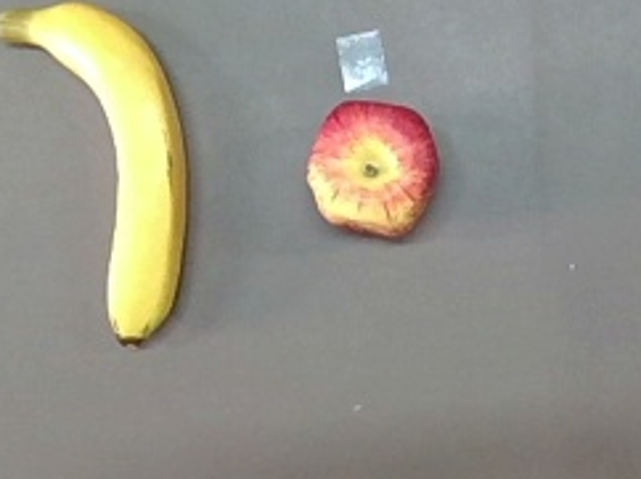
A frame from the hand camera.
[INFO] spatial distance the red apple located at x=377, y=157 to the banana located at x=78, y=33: 18 cm
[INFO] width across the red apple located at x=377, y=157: 6 cm
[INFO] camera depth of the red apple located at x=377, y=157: 52 cm
